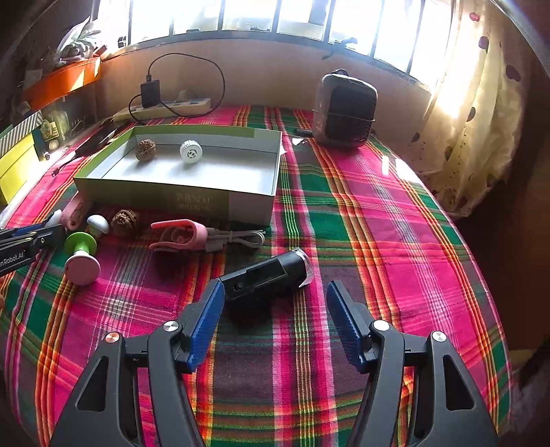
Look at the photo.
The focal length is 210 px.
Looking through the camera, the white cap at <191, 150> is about 239 mm away.
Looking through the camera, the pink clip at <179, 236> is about 148 mm away.
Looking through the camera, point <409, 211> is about 250 mm away.
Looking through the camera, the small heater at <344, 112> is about 300 mm away.
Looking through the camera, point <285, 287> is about 138 mm away.
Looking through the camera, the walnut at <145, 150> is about 234 mm away.
